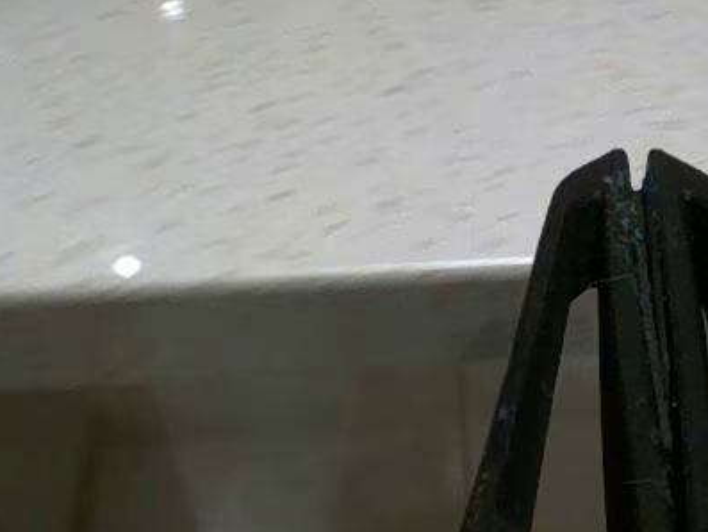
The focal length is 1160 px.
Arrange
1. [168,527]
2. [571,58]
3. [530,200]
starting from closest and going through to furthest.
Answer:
1. [530,200]
2. [571,58]
3. [168,527]

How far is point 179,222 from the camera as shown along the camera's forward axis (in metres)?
0.27

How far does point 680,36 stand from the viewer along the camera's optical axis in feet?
1.00

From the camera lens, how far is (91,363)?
27.2 centimetres

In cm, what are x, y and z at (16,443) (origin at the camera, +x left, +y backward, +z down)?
(25.4, -94.8, 13.8)

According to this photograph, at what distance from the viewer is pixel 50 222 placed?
0.907 feet

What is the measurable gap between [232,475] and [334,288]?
980 mm

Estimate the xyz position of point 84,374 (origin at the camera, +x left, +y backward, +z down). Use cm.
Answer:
(5.9, -27.4, 2.5)

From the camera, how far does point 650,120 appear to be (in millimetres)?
283

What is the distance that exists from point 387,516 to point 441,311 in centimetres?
92.9

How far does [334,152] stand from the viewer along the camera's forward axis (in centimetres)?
28.5

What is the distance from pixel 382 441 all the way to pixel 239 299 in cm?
97.5

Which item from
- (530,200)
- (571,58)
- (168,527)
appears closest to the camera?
(530,200)

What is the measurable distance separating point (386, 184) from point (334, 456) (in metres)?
0.96

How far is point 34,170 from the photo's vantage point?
0.944ft

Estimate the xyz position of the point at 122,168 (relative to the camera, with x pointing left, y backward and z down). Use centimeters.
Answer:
(5.3, -28.6, -2.3)

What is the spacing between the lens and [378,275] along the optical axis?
25.8 centimetres

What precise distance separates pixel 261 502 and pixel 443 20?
3.052ft

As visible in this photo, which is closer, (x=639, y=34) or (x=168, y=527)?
(x=639, y=34)

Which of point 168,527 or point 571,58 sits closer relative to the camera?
point 571,58

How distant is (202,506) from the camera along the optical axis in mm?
1193

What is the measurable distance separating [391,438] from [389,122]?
37.47 inches
